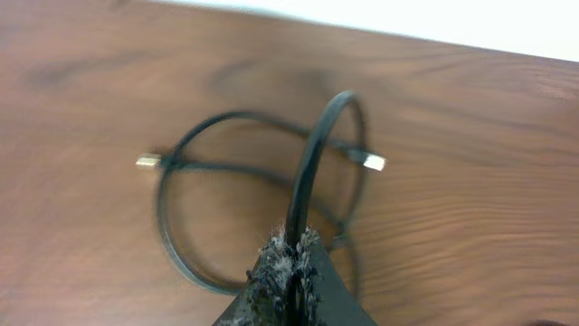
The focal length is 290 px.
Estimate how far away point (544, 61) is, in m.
0.382
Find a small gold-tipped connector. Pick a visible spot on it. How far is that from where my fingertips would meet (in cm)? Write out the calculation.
Where the fingertips would meet: at (286, 269), depth ≈ 9.5 cm
Small gold-tipped connector: at (149, 159), depth ≈ 22.8 cm
Forward = object depth − fingertip depth = 22.8 − 9.5 = 13.3 cm
Right of the fingertips ≈ -10.6 cm
Down from the fingertips ≈ -3.6 cm
Distance = √(forward² + right² + down²) = √(13.3² + (-10.6)² + (-3.6)²) = 17.4 cm
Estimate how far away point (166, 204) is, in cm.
22.0
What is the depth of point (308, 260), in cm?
8.3
